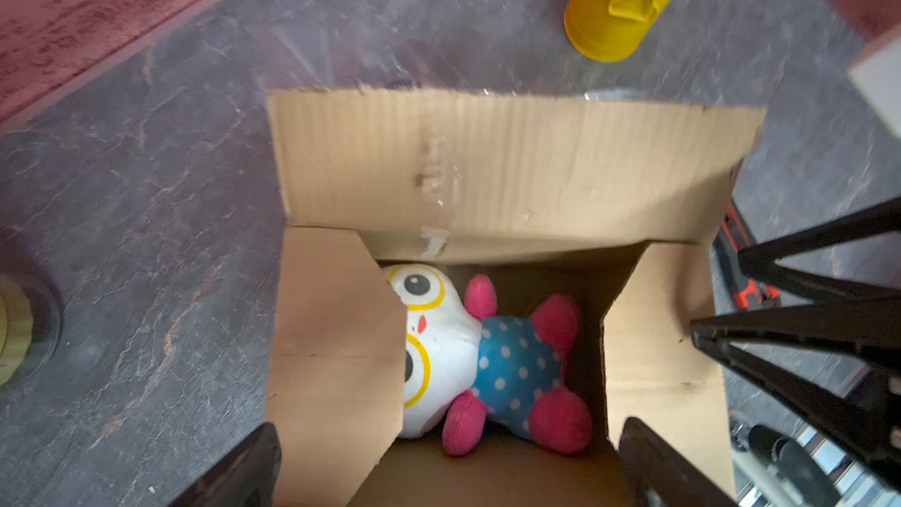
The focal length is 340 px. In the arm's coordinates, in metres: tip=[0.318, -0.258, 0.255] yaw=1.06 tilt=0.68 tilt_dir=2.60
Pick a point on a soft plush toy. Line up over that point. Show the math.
Soft plush toy: pixel (473, 357)
Going straight down, the gripper lands at: (441, 371)
Offset right in the image: about 0.023 m
Offset up in the image: about 0.007 m
Image right, in the arm's axes = (cos(yaw), sin(yaw)) = (cos(1.06), sin(1.06)) = (0.489, 0.872)
Image up, in the arm's axes = (-sin(yaw), cos(yaw)) = (-0.872, 0.489)
Move = offset right * image right + offset up * image up = 0.023 * (0.489, 0.872) + 0.007 * (-0.872, 0.489) = (0.005, 0.023) m
New position = tip + move = (0.318, -0.258) + (0.005, 0.023) = (0.323, -0.235) m
Length of the move = sqrt(0.005^2 + 0.023^2) = 0.024 m
Lined up to begin with (within 0.02 m)? 0.024 >= 0.02, so no
